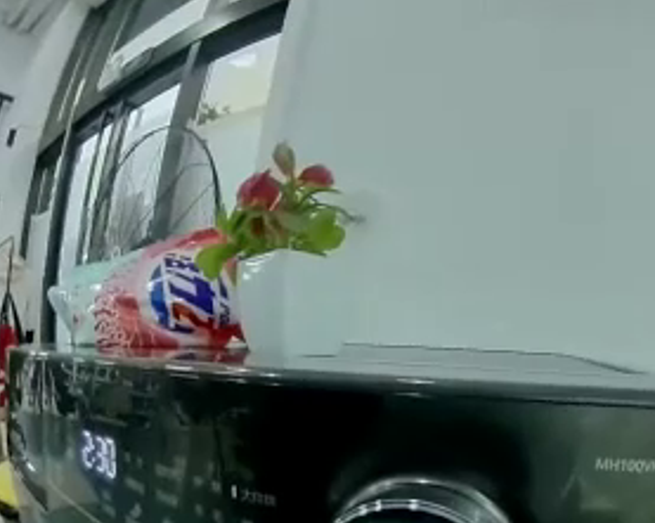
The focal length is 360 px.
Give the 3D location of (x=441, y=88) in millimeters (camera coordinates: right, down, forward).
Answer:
(305, -518, 1023)

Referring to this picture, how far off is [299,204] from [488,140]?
0.84 meters

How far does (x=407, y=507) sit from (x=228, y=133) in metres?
2.06

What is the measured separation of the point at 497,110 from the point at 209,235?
0.86 m

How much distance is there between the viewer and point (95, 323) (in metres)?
0.32

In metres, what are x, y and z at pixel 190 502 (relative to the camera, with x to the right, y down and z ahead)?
(-0.063, 0.096, 0.128)

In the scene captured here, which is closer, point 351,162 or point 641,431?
point 641,431

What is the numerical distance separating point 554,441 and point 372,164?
105.1 cm

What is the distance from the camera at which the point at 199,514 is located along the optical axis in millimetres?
124

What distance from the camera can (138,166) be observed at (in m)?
2.31

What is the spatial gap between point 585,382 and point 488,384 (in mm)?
32

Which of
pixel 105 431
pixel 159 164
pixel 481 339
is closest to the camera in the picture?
pixel 105 431

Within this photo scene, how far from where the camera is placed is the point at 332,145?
1160 millimetres

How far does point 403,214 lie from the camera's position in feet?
3.25

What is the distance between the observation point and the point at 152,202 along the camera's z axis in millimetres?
2098

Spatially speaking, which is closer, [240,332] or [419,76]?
[240,332]

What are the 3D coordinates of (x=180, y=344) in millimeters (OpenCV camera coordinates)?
(-152, 78, 362)

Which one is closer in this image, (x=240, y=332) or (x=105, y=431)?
(x=105, y=431)

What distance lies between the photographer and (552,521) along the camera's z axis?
0.07 metres

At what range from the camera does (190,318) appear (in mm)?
360

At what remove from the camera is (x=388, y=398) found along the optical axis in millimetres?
105

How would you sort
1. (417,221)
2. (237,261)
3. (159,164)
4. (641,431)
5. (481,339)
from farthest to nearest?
(159,164), (417,221), (481,339), (237,261), (641,431)

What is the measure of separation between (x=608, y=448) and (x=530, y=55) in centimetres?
117.3
